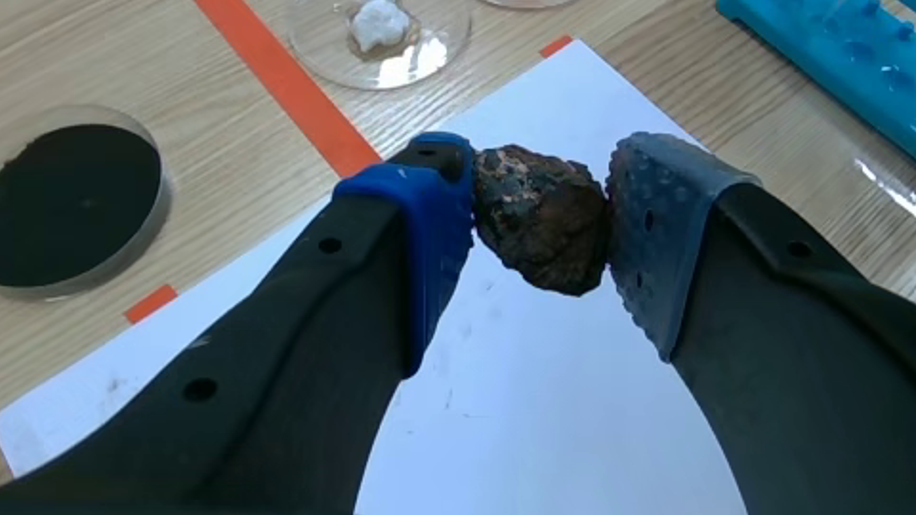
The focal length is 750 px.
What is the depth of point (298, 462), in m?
0.085
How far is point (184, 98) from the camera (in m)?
0.353
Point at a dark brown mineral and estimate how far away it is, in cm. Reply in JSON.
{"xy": [533, 206], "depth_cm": 13.9}
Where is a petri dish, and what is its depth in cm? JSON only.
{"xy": [62, 203], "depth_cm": 31.9}
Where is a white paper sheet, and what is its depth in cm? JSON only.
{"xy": [586, 472], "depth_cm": 26.8}
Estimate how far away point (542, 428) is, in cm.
27.6
